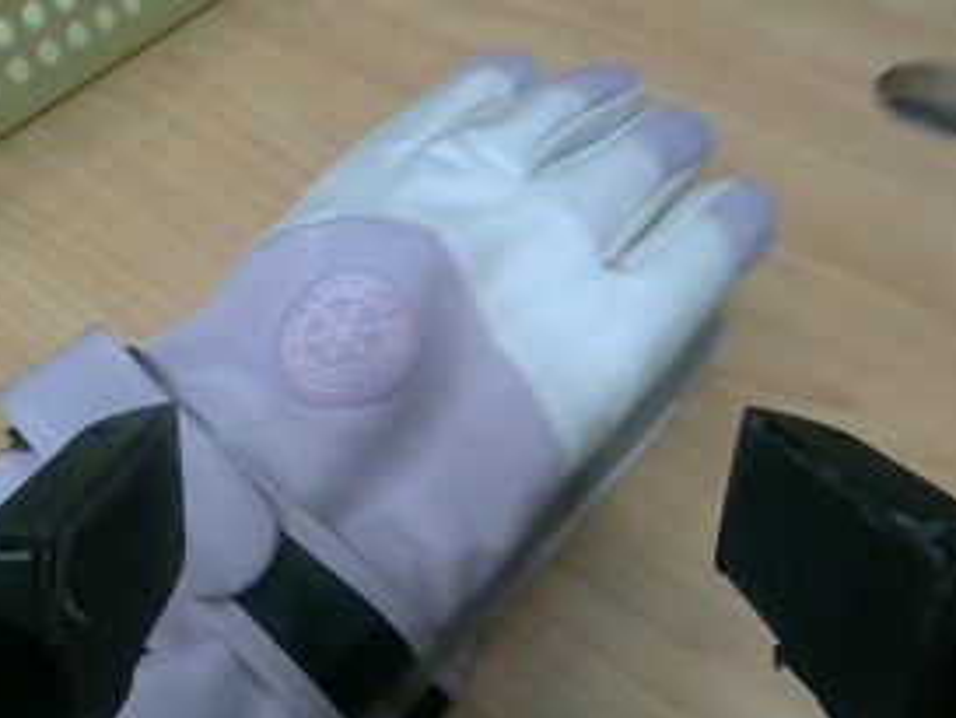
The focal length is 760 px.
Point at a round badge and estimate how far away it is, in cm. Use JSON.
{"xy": [348, 330], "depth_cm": 15.0}
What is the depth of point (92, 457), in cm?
8.2
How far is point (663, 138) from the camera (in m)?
0.19
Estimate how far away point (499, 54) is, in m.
0.22
